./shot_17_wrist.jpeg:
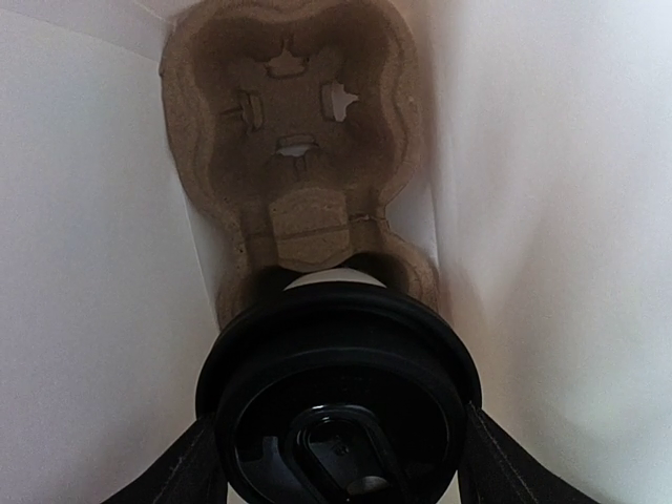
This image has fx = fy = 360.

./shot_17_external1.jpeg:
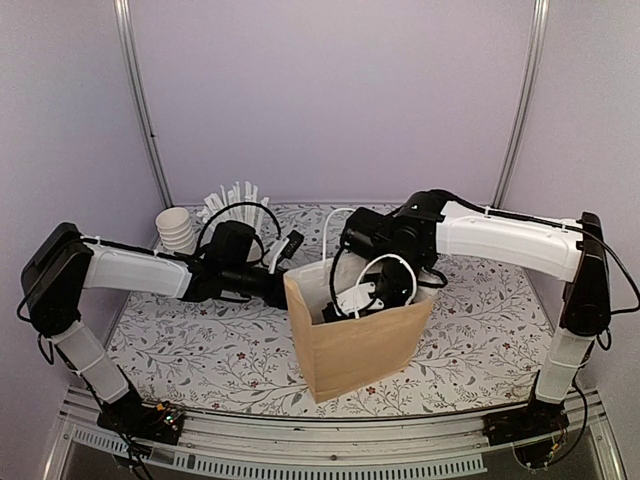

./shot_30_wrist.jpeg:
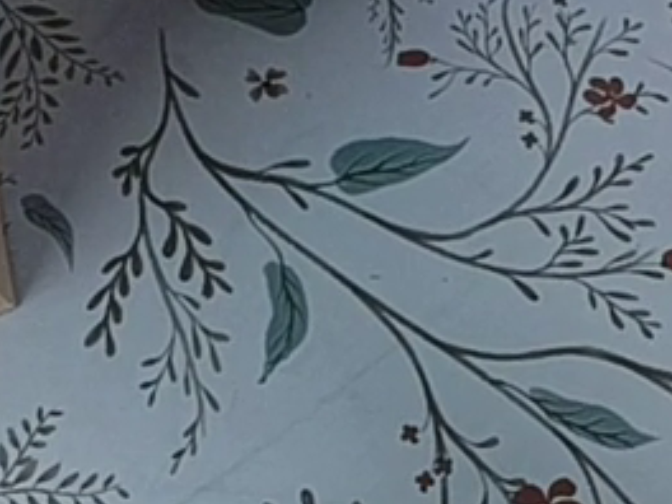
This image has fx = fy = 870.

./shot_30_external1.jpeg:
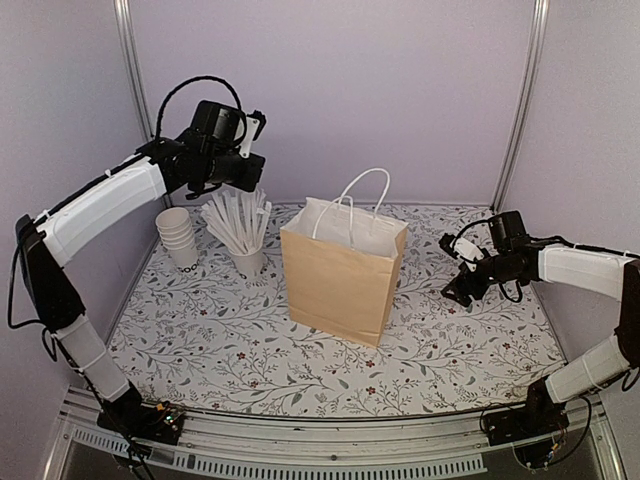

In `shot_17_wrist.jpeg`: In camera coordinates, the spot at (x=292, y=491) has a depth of 8.5 cm.
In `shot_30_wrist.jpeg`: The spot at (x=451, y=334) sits 19.2 cm from the camera.
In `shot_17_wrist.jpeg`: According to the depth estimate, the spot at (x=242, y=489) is 8.5 cm from the camera.
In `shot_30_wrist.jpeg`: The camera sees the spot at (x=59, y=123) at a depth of 22.0 cm.
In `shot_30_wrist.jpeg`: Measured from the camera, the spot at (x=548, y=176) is 20.5 cm away.
